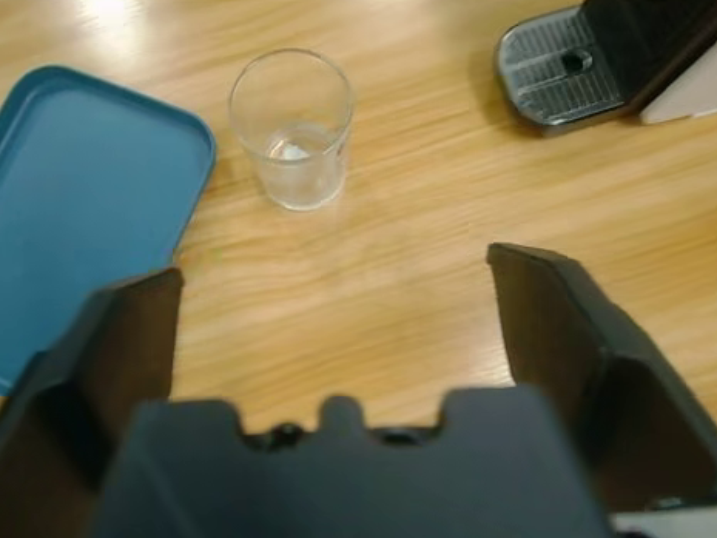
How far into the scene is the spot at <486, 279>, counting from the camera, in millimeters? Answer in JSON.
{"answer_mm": 336}
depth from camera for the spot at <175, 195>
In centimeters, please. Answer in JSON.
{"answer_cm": 34.1}
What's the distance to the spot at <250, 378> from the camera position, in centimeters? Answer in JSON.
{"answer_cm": 31.4}
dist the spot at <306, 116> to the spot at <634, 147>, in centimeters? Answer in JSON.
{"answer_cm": 24.8}
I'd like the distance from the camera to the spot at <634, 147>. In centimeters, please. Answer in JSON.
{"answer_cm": 36.3}
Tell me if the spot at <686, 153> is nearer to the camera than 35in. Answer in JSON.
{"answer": true}
